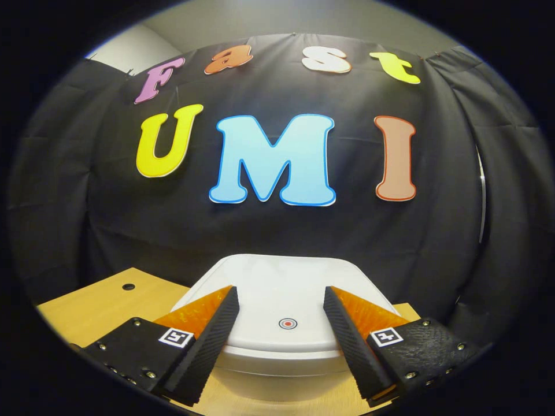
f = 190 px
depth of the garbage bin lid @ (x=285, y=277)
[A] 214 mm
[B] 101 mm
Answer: [A]
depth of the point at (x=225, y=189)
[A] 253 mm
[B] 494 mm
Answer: [B]
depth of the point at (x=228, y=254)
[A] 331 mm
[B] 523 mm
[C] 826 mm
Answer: [B]
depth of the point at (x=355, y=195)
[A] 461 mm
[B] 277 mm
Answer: [A]
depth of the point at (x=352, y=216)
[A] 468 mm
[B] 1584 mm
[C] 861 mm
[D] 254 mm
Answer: [A]
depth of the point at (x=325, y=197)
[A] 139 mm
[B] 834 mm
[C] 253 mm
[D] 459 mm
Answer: [D]
